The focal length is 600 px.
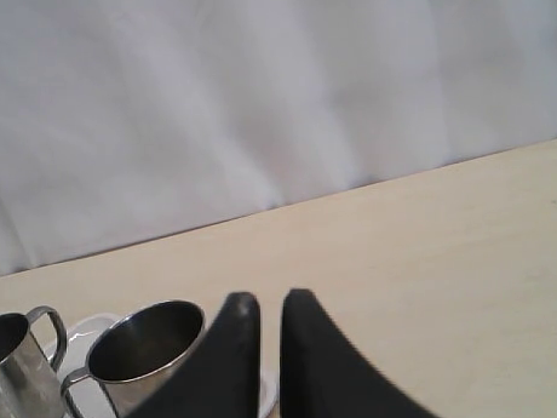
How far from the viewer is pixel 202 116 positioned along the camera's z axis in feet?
2.217

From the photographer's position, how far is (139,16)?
629 mm

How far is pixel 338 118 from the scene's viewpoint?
2.224 feet

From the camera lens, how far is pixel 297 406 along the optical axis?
8.9 cm

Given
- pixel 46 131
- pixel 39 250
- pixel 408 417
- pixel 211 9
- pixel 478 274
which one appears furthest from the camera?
pixel 39 250

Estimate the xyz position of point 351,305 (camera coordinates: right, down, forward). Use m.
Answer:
(0.061, 0.082, 0.508)

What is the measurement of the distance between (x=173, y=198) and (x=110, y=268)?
0.365ft

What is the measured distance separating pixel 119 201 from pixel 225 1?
0.883 feet

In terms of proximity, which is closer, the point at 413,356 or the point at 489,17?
the point at 413,356

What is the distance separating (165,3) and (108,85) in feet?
0.367

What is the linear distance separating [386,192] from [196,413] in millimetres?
619

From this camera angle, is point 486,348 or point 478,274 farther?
point 478,274

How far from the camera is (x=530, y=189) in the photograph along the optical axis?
0.598 meters

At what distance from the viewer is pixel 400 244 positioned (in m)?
0.575

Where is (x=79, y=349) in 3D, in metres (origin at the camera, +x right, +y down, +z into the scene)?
(-0.186, 0.131, 0.554)

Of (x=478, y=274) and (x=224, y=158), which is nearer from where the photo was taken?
(x=478, y=274)

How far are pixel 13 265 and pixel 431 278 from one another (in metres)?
0.533

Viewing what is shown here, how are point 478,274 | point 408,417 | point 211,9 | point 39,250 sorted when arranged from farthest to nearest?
1. point 39,250
2. point 211,9
3. point 478,274
4. point 408,417

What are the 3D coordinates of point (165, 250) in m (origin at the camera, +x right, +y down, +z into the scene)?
(-0.134, 0.049, 0.700)

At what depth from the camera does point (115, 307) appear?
0.614m

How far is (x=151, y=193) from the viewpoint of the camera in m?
0.716

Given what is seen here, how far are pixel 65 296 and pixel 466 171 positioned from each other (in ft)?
1.532

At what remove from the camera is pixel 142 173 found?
27.75 inches
